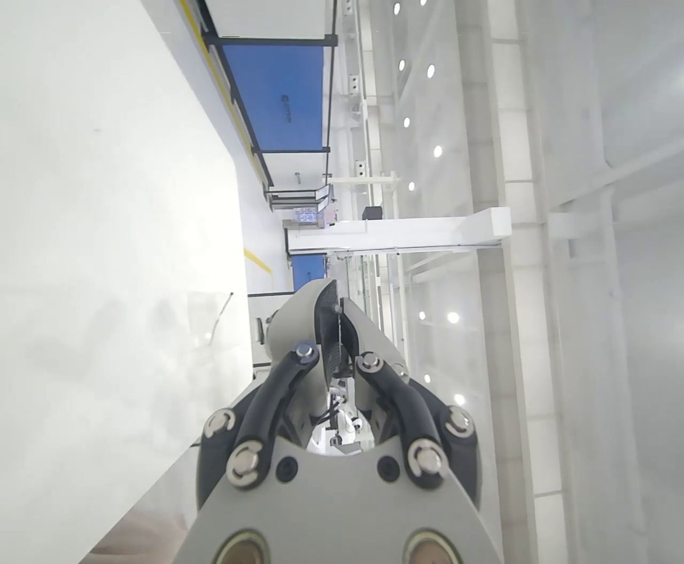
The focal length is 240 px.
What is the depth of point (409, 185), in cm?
445.0
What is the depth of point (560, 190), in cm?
295.9
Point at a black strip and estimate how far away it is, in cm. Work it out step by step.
Pixel: (210, 38)
Endpoints: (203, 37), (337, 41)
Apparent size = √((337 − 203)² + (41 − 37)²) = 134 px
Actual size ≈ 79.6 cm
Distance from the camera = focal length × actual size / apparent size = 240 × 79.6 / 134 = 142.6 cm
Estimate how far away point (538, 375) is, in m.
2.959
